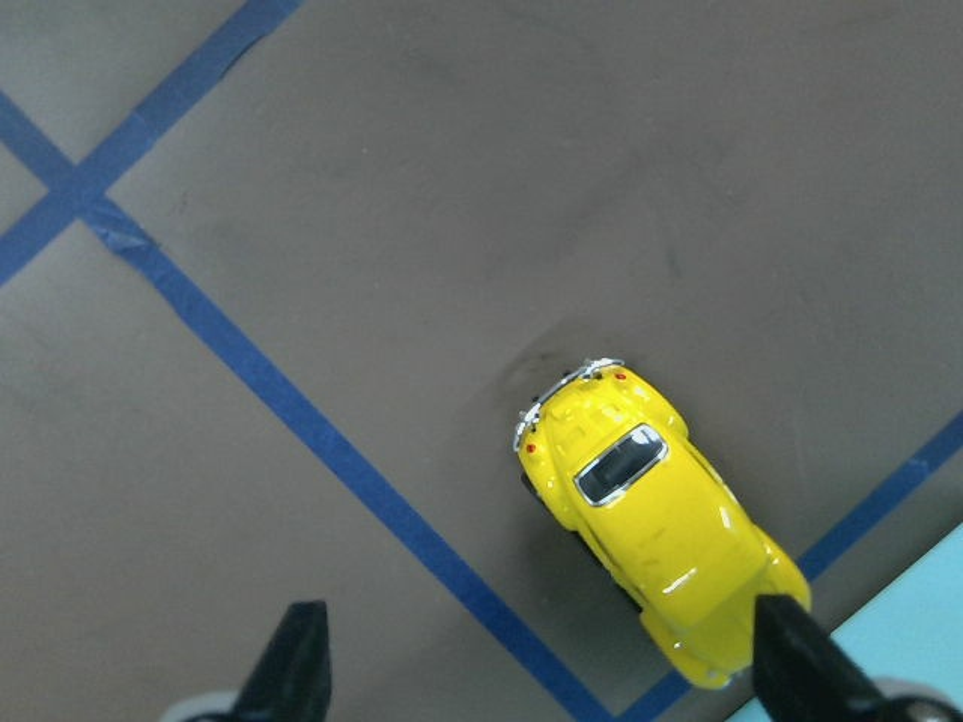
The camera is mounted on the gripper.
Input: In the wrist image, what vertical offset does the yellow beetle car at [610, 459] have from the end effector's pointing axis? In centimeters, please. Leave out the unit. Use signs: + is up.
Output: +2.9
Input: Camera view: the yellow beetle car at [610, 459] left or right of the gripper?
Output: right
Input: With 8 centimeters more along my pointing direction, would I still be short of the yellow beetle car at [610, 459]? True or false?
Output: false
